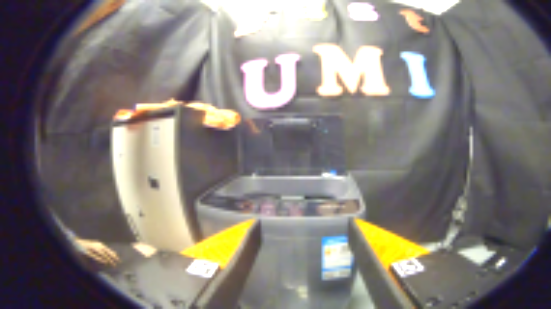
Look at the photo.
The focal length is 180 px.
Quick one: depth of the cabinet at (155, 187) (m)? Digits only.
0.367

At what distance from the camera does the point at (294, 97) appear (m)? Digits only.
0.767

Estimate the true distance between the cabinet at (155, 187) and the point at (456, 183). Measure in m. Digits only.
1.255

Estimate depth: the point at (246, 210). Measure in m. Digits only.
0.354

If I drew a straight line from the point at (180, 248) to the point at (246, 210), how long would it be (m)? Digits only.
0.258

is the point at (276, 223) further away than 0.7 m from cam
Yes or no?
No

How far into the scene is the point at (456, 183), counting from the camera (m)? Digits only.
0.603

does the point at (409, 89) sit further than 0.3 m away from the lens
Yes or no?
Yes

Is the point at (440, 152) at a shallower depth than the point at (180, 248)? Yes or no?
No

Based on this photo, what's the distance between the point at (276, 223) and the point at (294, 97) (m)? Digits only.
0.628

